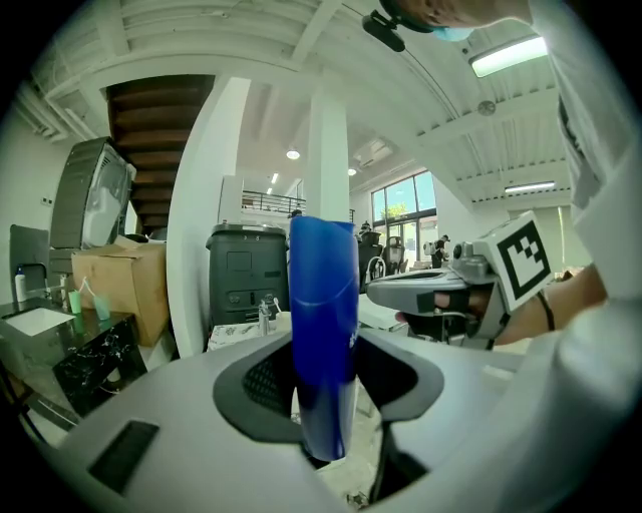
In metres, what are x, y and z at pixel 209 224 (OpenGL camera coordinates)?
(-1.121, 0.313, -1.259)

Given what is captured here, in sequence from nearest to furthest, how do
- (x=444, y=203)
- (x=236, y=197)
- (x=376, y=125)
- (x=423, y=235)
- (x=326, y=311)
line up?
(x=326, y=311) → (x=376, y=125) → (x=236, y=197) → (x=444, y=203) → (x=423, y=235)

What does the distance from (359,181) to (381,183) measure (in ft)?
3.41

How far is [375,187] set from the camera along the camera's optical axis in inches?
272.70

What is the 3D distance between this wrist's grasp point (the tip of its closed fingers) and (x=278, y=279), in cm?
100.2

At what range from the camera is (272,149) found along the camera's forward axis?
4.54 meters

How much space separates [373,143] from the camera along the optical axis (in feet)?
14.94

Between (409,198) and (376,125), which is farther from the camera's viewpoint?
(409,198)

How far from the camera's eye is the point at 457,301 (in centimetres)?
11.4

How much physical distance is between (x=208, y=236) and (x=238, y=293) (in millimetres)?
798

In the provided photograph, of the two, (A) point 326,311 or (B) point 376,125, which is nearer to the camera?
(A) point 326,311

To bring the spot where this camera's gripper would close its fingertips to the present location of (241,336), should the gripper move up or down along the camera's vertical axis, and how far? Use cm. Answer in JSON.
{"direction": "down", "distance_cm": 30.5}

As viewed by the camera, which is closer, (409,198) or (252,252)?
(252,252)

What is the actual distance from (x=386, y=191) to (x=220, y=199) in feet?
22.79

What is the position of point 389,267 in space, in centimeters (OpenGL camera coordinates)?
(99.6, -15.6, -217.0)

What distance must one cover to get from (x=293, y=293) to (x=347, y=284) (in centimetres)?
2.8

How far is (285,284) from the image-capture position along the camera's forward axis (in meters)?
1.09

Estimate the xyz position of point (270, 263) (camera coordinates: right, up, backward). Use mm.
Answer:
(-371, -44, -1018)

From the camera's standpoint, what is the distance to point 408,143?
5.558ft

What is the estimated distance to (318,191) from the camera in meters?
0.86

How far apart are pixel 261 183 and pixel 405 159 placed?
5.70m

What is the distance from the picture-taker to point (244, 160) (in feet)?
15.09

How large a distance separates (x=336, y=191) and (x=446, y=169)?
291.5 cm

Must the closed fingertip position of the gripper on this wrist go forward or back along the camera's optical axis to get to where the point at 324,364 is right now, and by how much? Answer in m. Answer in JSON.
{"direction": "back", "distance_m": 0.040}

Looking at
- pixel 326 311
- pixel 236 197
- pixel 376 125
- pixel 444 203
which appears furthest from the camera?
pixel 444 203

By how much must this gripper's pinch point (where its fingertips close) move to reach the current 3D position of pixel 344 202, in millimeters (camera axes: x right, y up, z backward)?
(124, 395, -811)

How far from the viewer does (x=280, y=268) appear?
1.06 m
